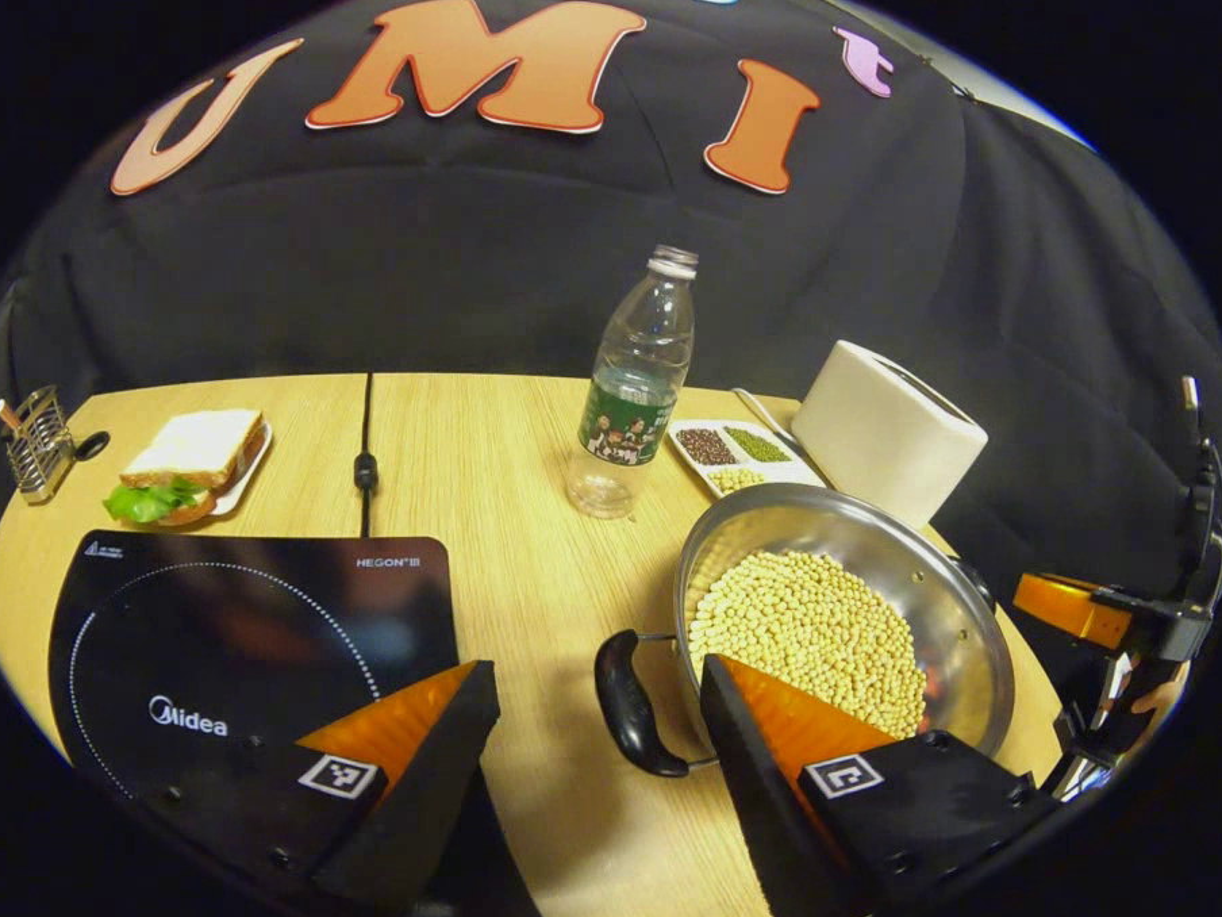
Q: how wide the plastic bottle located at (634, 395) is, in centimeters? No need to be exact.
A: Approx. 6 cm
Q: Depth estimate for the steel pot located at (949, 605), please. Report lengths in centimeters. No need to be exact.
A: Approx. 25 cm
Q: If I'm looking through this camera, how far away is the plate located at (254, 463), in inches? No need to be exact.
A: Approx. 11 in
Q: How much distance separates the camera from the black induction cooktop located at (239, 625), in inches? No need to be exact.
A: Approx. 6 in
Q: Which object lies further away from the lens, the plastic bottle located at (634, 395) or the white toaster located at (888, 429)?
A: The white toaster
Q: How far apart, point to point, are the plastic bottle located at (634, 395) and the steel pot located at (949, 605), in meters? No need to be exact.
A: Approx. 0.33 m
